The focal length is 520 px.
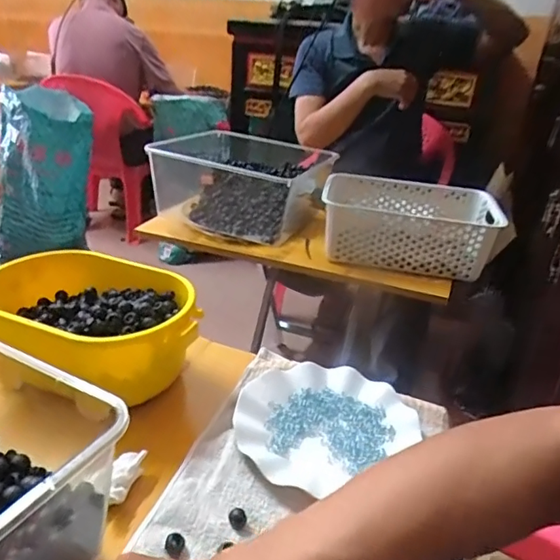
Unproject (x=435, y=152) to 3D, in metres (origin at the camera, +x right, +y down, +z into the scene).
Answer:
(0.559, -0.459, 1.876)

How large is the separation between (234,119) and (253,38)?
0.294m

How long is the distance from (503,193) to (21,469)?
1925 mm

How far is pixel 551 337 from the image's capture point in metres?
1.266

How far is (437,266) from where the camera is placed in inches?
35.78

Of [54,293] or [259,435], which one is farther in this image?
[54,293]

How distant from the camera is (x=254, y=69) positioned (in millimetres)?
1849

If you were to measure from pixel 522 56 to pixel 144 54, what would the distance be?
4.581 ft

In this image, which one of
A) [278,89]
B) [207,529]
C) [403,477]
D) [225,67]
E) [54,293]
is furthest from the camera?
[225,67]

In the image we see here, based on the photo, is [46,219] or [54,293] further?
[46,219]

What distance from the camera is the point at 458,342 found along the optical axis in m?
1.334

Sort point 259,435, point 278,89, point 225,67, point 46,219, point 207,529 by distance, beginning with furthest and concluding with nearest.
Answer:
point 225,67, point 278,89, point 46,219, point 259,435, point 207,529

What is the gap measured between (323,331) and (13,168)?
106.5 cm

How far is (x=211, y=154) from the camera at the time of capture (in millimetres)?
1166

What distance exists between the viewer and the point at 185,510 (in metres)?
0.430

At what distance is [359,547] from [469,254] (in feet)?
2.249

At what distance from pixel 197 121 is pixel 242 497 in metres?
1.665

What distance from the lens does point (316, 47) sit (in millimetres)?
1318

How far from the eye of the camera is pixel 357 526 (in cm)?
30.1

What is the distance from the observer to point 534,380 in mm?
1331

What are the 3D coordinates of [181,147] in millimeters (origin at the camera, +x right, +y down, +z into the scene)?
(-226, -302, 1181)

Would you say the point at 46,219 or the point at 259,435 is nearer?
the point at 259,435

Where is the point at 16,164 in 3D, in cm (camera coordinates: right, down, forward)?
(-78.8, -34.7, 153.7)
